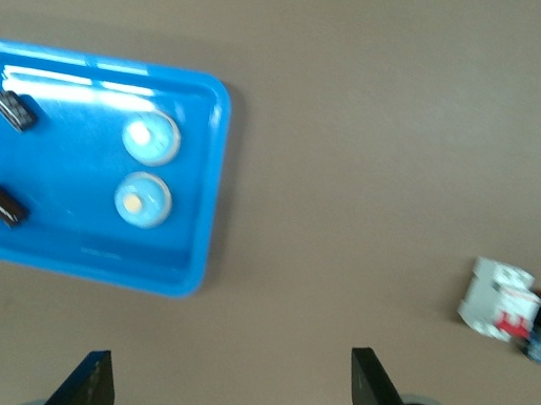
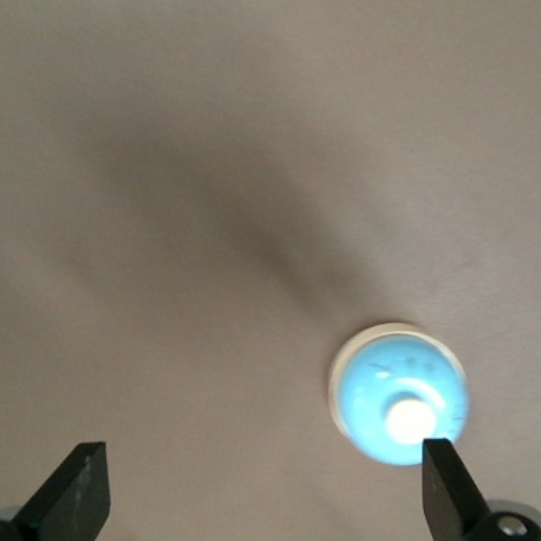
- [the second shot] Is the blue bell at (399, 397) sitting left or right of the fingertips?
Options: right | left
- right
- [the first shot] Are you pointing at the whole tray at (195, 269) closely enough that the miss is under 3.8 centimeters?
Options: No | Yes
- No
